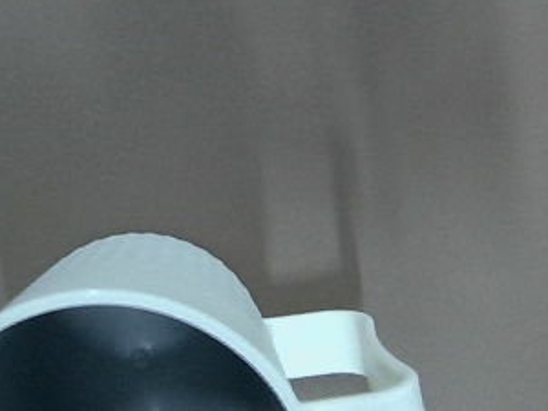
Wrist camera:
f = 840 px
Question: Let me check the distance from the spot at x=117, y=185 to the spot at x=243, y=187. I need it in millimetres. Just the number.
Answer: 39

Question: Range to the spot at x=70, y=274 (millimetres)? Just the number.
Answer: 194

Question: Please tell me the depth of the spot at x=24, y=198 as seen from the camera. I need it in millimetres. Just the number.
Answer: 253

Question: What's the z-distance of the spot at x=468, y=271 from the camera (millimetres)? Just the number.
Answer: 268

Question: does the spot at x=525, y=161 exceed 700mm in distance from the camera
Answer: no

